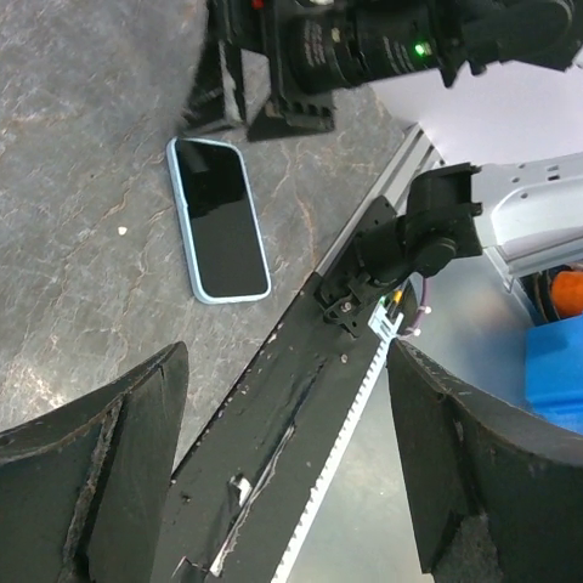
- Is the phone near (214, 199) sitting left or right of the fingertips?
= left
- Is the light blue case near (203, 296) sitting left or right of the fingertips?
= left
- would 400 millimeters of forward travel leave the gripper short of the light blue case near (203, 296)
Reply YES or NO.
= NO
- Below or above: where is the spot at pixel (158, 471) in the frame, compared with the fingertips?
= below
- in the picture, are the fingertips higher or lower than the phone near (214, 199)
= lower
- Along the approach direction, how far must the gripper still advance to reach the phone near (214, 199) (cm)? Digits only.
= 25.2
